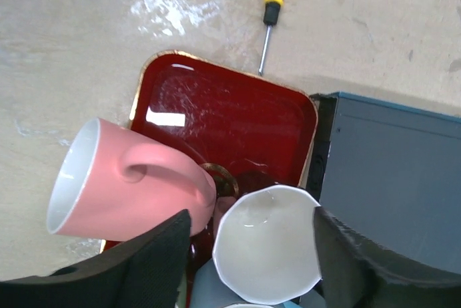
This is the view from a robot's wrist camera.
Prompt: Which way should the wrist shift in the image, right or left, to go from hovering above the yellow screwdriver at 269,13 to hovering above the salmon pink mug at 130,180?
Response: left

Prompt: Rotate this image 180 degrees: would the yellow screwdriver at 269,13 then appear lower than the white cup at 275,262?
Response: yes

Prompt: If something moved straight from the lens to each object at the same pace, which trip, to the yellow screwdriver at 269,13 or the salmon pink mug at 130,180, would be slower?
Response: the yellow screwdriver

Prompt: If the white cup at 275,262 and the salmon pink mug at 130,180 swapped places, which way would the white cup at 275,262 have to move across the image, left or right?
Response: left

